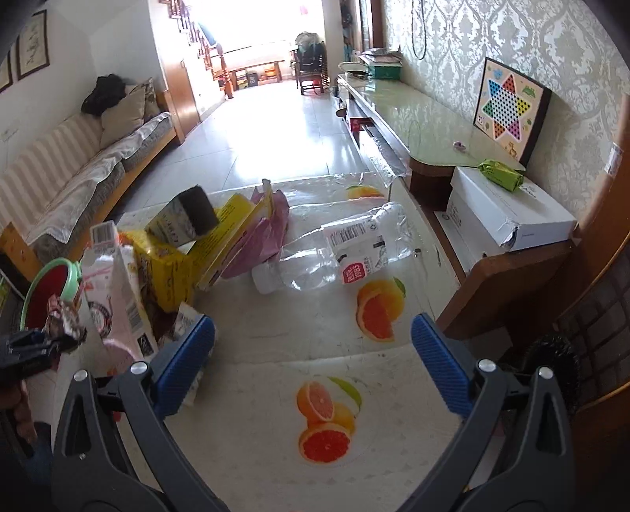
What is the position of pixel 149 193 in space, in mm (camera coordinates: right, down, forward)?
(-1139, -369, 1376)

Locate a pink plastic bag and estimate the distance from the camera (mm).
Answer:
(264, 236), 248 mm

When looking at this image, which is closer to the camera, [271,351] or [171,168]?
[271,351]

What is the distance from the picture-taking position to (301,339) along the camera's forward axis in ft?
0.718

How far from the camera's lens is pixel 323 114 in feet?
6.524

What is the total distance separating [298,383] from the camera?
18.9 cm

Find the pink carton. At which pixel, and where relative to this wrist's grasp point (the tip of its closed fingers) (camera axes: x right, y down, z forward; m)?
(114, 299), offset (-0.198, 0.016, 0.046)

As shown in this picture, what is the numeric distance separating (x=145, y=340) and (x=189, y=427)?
0.093 metres

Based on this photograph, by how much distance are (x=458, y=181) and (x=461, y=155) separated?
0.380 ft

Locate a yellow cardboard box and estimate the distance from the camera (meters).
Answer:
(173, 264), 0.205 meters

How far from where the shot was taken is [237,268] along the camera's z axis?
9.62 inches

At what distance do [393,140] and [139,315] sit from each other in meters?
0.729

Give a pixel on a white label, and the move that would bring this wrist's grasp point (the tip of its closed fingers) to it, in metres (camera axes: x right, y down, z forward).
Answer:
(339, 248), offset (0.023, -0.035, 0.098)

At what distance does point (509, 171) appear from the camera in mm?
409

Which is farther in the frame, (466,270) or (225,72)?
(225,72)

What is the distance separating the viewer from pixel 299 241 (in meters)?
0.248

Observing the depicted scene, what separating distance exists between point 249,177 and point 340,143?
65.4cm

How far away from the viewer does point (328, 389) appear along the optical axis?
0.600ft

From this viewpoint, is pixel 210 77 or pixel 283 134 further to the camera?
pixel 210 77

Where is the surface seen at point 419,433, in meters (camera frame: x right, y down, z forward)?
(0.089, 0.155, 0.143)

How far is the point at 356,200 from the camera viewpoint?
13.83 inches
